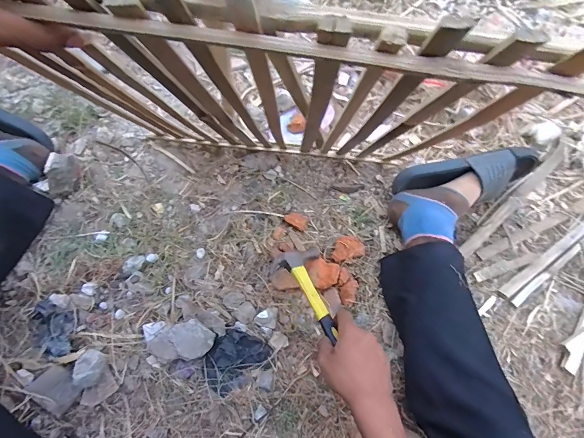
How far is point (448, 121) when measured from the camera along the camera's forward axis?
0.743 m

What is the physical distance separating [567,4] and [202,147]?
3.280 feet

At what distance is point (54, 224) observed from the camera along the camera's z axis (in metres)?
0.621

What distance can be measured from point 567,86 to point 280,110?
1.954ft

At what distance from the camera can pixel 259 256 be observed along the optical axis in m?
0.592

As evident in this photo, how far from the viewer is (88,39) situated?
262 mm

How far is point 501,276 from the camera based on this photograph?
0.576m

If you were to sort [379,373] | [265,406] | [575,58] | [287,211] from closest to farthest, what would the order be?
[575,58] < [379,373] < [265,406] < [287,211]

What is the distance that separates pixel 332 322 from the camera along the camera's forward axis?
1.487 feet

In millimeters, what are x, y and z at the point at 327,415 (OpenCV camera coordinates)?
(54, 297, 473)

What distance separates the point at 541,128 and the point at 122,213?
0.858 m

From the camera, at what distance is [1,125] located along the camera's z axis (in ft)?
2.084

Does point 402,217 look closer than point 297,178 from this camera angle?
Yes

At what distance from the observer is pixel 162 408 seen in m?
0.494

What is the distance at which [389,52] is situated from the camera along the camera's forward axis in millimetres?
229

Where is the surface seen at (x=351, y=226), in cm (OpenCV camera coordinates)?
(11.4, 1.7, 63.0)

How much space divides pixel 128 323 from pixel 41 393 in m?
0.151

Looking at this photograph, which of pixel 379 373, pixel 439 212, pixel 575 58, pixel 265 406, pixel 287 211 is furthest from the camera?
pixel 287 211

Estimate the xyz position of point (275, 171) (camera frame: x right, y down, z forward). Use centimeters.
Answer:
(-3.4, -9.5, 68.9)

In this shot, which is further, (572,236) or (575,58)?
(572,236)

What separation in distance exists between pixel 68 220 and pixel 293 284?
0.441 metres

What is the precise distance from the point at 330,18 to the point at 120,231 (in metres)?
0.544
